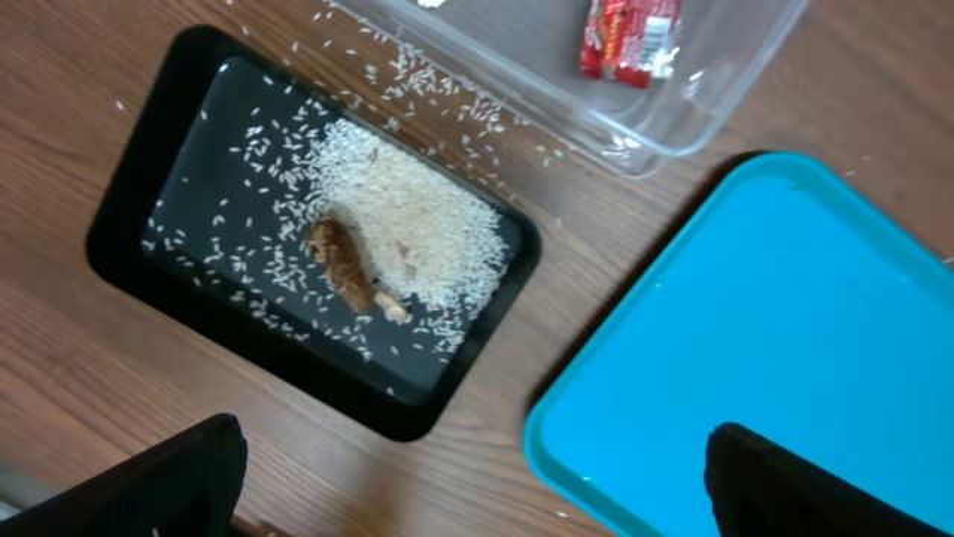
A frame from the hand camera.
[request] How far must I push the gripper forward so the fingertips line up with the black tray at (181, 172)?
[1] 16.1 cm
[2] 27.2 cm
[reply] 2
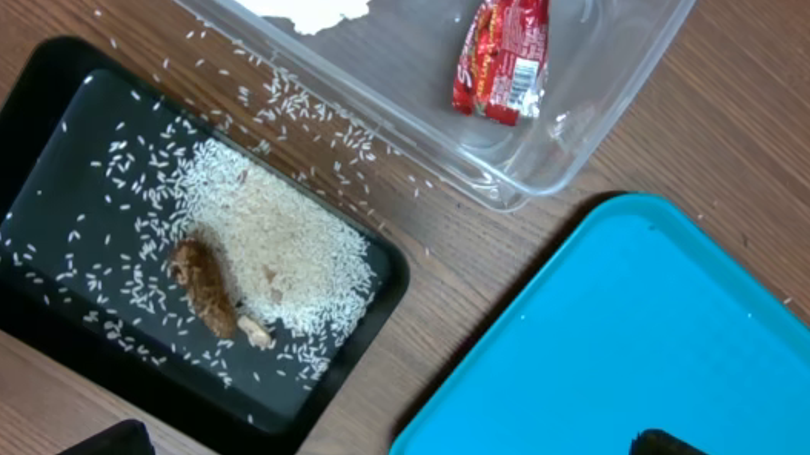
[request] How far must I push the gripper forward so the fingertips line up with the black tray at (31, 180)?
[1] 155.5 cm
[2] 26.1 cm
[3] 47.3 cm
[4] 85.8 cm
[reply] 2
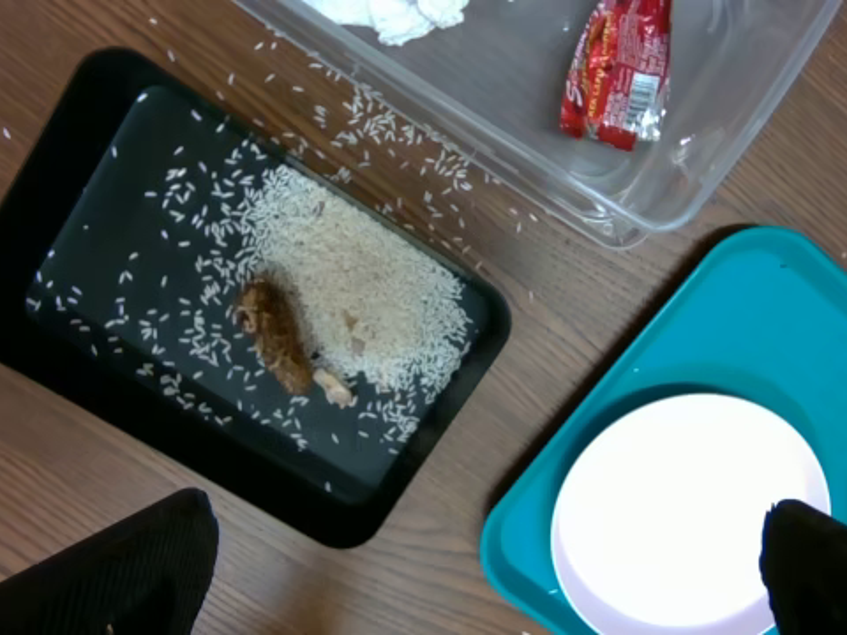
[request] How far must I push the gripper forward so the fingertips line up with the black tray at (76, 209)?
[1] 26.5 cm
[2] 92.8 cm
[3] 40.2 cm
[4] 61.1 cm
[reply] 1
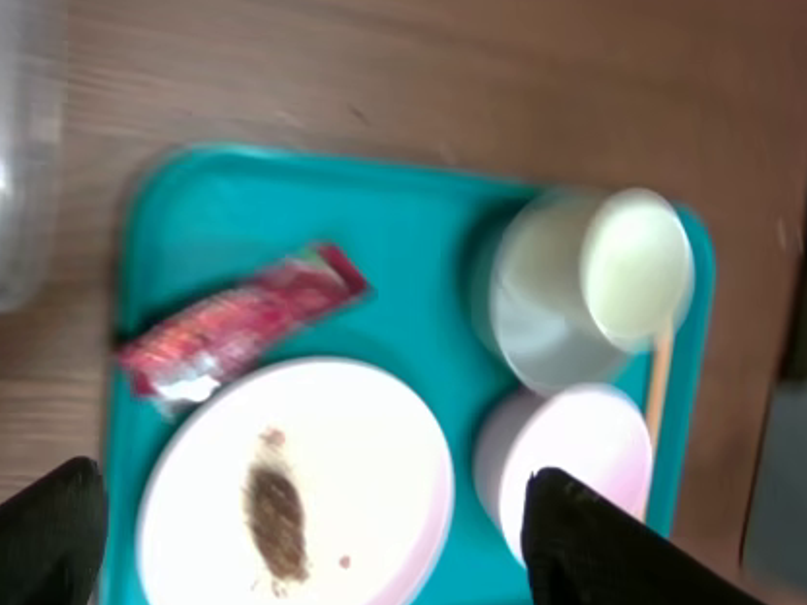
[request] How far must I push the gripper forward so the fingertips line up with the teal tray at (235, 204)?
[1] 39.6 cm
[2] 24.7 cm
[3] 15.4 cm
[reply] 2
